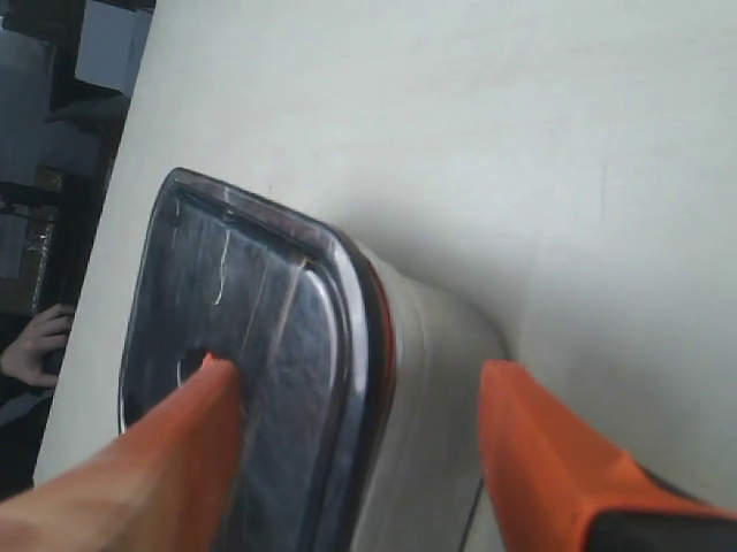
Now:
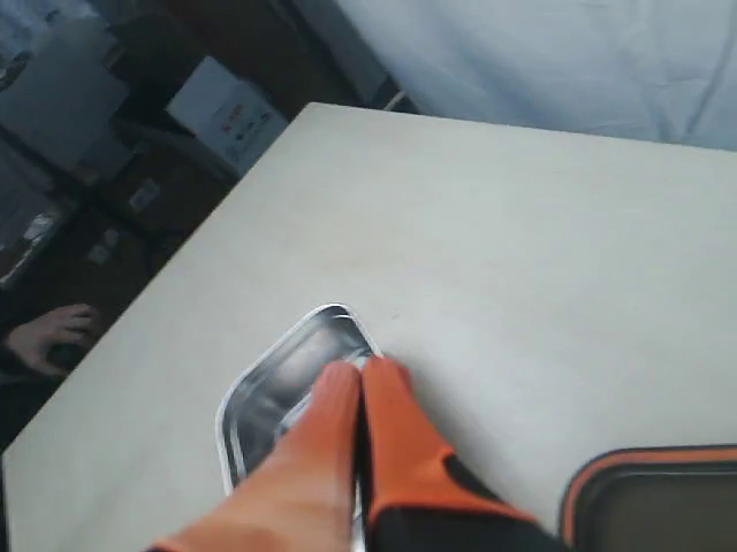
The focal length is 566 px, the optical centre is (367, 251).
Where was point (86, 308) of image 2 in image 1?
[59, 308]
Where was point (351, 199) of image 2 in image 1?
[211, 61]
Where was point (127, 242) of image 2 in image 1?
hidden
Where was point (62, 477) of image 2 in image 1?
hidden
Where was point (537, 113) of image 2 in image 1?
out of view
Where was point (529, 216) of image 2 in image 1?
out of view
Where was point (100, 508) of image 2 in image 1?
hidden
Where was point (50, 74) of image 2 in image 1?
out of view
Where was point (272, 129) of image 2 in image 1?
hidden
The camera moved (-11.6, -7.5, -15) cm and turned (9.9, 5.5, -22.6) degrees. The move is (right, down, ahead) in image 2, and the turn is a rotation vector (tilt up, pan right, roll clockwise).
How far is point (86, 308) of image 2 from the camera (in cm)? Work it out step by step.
In image 1: (59, 308)
Lens distortion: small
With the camera's turn undone = (59, 308) rotated by (-9.9, -5.5, 22.6) degrees = (-37, 268)
Disparity in x = -37 − 86 = -123 px
Pixels from centre = -37 − 367 = -404 px
Depth = (focal length × move right − pixels from centre × move ahead) ÷ disparity = (566 × (-11.6) − (-404) × (-15)) ÷ (-123) = (-6565.6 − 6060) ÷ (-123) = -12625.6 ÷ (-123) = 102.6 cm
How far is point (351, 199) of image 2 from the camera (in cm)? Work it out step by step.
In image 1: (211, 61)
Lens distortion: small
With the camera's turn undone = (211, 61) rotated by (-9.9, -5.5, 22.6) degrees = (227, 106)
Disparity in x = 227 − 351 = -124 px
Pixels from centre = 227 − 367 = -140 px
Depth = (focal length × move right − pixels from centre × move ahead) ÷ disparity = (566 × (-11.6) − (-140) × (-15)) ÷ (-124) = (-6565.6 − 2100) ÷ (-124) = -8665.6 ÷ (-124) = 69.9 cm
